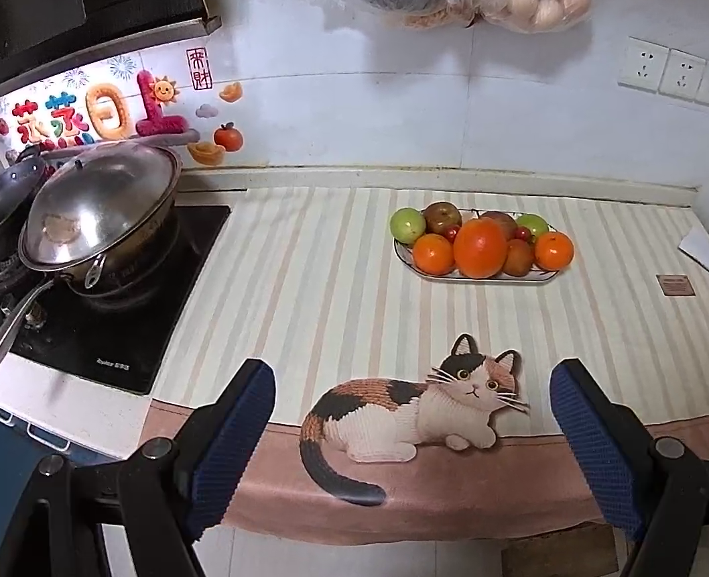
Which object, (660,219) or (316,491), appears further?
(660,219)

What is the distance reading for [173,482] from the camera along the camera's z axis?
0.076 meters

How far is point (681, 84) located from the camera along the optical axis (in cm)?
49.4

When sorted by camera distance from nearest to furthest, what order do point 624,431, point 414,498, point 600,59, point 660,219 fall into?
point 624,431 < point 414,498 < point 600,59 < point 660,219

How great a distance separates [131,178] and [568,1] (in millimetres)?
700

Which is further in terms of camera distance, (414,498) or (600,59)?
(600,59)

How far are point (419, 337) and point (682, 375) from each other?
0.402 metres

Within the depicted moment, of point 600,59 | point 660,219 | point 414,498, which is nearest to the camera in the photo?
point 414,498

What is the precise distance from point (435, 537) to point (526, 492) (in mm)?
152

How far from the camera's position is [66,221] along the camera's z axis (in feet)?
1.607

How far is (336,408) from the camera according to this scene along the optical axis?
0.498 m

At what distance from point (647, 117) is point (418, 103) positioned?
1.438 ft

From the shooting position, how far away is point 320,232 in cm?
70.8

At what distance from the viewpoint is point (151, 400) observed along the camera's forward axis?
0.515m

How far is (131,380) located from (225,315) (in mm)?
182

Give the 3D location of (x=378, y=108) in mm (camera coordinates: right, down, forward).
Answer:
(37, -309, 661)

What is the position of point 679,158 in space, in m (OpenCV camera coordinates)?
(0.659, -0.255, 0.614)

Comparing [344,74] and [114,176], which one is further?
[344,74]

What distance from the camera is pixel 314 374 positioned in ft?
1.747

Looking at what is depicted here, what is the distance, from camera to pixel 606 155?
65.1 centimetres

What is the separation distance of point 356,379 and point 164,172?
17.19 inches

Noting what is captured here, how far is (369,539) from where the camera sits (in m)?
0.506

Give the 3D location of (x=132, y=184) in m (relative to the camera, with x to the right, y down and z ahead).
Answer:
(-0.353, -0.152, 0.563)
